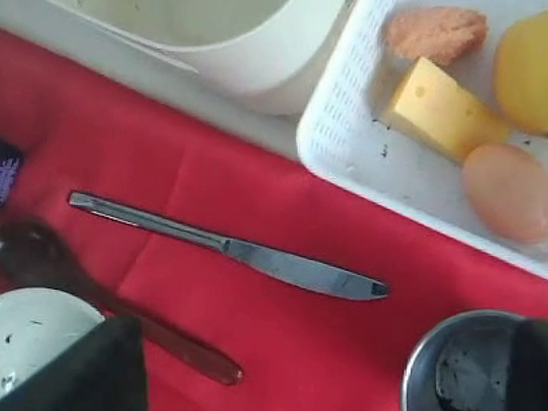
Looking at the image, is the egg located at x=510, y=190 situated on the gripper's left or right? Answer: right
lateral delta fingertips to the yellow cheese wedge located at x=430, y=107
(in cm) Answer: right by 5.9 centimetres
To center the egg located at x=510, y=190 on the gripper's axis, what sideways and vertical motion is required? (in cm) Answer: right by 9.7 centimetres; down by 5.0 centimetres
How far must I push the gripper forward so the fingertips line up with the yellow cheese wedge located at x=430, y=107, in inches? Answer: 9.4 inches
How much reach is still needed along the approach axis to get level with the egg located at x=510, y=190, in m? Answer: 0.211 metres
